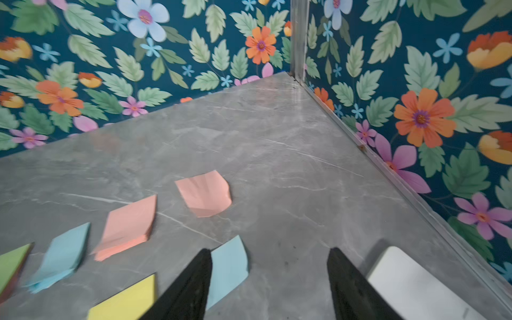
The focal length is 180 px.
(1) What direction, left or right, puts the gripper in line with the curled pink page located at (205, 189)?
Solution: left
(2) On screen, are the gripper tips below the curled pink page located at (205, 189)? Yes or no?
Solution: yes
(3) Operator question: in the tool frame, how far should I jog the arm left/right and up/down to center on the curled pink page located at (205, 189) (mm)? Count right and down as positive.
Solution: [-103, 98]
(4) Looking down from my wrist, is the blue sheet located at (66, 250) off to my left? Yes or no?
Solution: yes
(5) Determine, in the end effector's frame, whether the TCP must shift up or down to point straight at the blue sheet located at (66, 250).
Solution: down
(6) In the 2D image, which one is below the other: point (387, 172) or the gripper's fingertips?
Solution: the gripper's fingertips
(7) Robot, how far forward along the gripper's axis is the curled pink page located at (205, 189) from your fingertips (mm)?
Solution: 189
